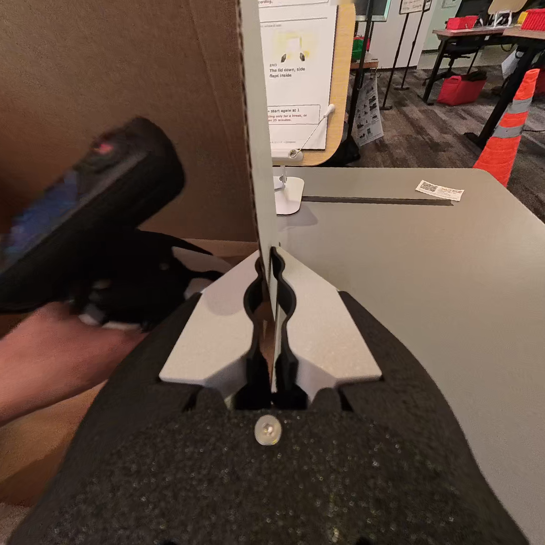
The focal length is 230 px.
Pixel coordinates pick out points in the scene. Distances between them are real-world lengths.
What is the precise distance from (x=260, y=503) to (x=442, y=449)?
0.04 meters

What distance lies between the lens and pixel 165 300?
14.9cm

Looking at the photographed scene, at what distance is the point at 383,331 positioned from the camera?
7.8cm

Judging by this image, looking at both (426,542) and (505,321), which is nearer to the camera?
(426,542)

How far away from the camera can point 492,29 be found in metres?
2.58

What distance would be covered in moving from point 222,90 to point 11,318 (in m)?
0.34

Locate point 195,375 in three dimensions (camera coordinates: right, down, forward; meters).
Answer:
(-0.022, 0.029, 0.064)

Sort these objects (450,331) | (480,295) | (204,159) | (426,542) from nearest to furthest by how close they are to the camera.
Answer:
1. (426,542)
2. (204,159)
3. (450,331)
4. (480,295)

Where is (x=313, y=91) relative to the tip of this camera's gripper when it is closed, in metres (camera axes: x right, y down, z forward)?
(0.065, -0.267, 0.205)

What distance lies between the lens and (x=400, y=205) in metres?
0.49

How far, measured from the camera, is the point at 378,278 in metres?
0.36

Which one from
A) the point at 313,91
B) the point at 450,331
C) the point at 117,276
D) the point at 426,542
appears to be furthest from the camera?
the point at 313,91

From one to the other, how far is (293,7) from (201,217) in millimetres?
362

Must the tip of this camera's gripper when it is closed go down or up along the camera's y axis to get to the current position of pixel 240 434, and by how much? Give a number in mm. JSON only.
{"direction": "down", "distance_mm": 50}

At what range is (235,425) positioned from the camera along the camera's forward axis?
50 millimetres

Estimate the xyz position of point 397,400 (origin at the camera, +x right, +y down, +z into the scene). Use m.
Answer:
(0.032, 0.033, 0.058)

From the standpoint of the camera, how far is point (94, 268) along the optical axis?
0.426ft

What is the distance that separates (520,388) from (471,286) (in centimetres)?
14.2

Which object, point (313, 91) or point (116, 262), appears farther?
point (313, 91)

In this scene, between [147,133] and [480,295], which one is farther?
[480,295]

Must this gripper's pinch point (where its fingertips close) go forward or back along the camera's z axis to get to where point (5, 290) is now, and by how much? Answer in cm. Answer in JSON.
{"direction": "back", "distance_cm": 4.8}

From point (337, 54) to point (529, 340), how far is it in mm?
465

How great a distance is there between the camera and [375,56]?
4780 millimetres

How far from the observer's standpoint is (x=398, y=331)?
0.968ft

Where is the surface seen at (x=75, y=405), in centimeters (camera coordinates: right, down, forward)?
(-22.2, 15.0, 25.8)

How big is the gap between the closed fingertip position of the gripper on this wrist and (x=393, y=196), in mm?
478

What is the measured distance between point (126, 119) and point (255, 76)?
0.356 ft
